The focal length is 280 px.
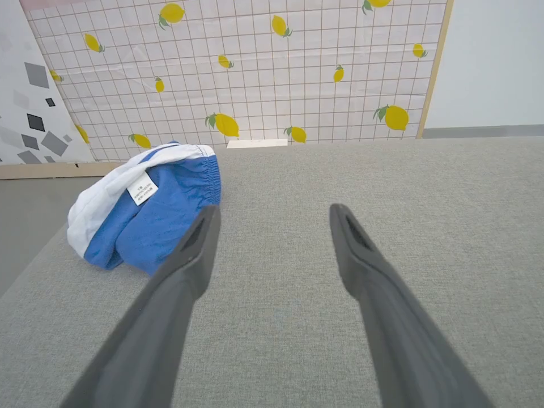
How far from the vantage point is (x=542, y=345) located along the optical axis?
20.4 cm

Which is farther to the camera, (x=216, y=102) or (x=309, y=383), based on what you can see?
(x=216, y=102)

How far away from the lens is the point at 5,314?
0.267 meters

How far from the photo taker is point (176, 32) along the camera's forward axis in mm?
787

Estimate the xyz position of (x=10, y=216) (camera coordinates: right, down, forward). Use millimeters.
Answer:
(-996, 48, 986)

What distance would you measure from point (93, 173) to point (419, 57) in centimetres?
126.9

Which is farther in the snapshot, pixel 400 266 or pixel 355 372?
pixel 400 266

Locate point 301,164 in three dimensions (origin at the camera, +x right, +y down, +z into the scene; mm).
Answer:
(44, -62, 423)

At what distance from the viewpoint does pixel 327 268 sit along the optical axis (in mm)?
266

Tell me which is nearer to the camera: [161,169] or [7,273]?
[161,169]

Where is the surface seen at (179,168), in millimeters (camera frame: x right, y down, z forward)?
(-100, -39, 292)

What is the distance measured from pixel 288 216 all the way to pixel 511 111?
4.065ft

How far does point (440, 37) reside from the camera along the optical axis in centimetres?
77.9

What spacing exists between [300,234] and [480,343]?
17.3cm

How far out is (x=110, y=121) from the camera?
3.183 feet

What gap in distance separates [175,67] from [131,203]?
2.442 ft

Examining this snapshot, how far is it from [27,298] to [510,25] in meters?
1.403

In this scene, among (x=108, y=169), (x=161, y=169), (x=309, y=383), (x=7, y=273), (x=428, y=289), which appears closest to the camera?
(x=309, y=383)

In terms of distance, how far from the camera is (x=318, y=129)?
3.178 ft

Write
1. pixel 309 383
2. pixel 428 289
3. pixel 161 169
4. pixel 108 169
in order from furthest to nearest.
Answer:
pixel 108 169, pixel 161 169, pixel 428 289, pixel 309 383

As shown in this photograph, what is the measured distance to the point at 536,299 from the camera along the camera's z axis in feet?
0.752

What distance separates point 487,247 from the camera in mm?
271

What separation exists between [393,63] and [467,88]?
1.327ft
